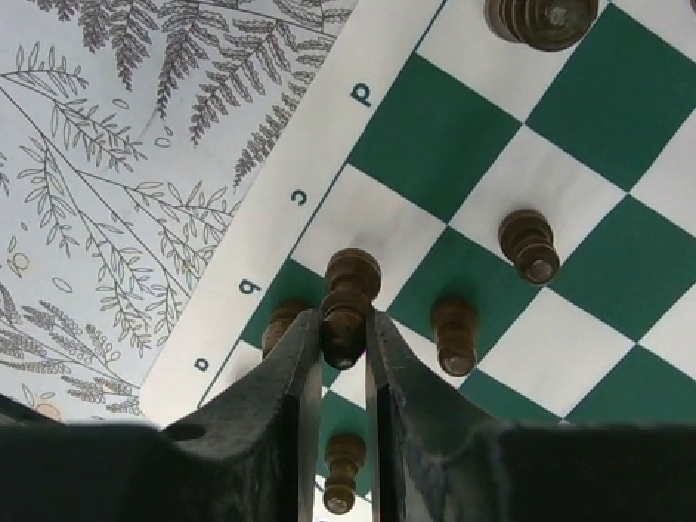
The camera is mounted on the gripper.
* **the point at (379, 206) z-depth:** 17.9 cm
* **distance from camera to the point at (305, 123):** 17.2 cm
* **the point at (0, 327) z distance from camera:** 21.7 cm
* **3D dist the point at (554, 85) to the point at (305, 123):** 7.2 cm
